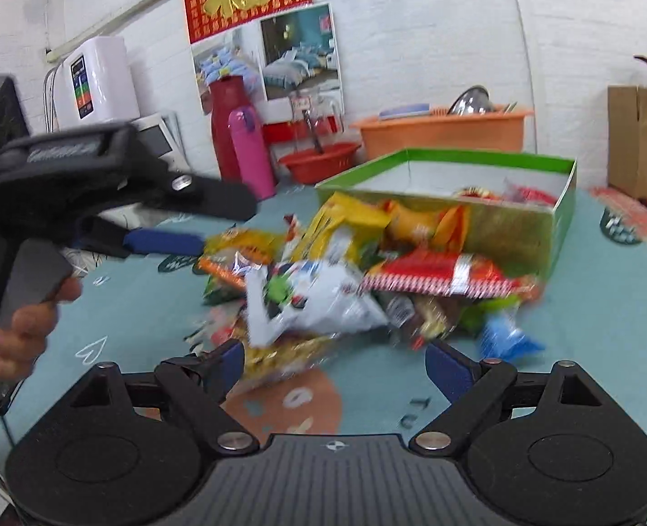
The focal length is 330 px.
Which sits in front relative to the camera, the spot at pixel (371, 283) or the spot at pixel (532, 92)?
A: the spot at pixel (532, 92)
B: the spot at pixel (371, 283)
B: the spot at pixel (371, 283)
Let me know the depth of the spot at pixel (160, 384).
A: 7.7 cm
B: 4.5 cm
A: 7.7 cm
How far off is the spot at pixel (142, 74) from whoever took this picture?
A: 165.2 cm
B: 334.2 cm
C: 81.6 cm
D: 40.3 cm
C: 81.6 cm
